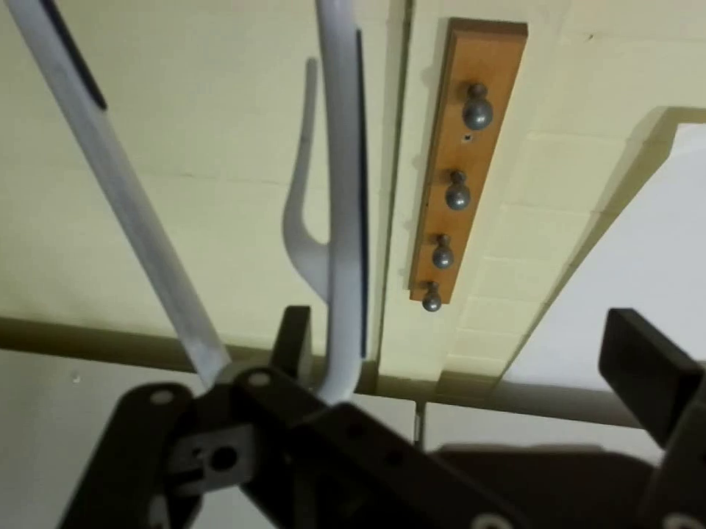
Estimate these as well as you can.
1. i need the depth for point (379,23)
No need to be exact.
Approx. 14 inches.
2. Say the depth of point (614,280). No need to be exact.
Approx. 21 inches.
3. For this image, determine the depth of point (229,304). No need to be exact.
Approx. 28 inches.
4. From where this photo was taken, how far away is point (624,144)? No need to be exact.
Approx. 16 inches.
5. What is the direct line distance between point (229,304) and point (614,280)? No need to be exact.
Approx. 18 inches.
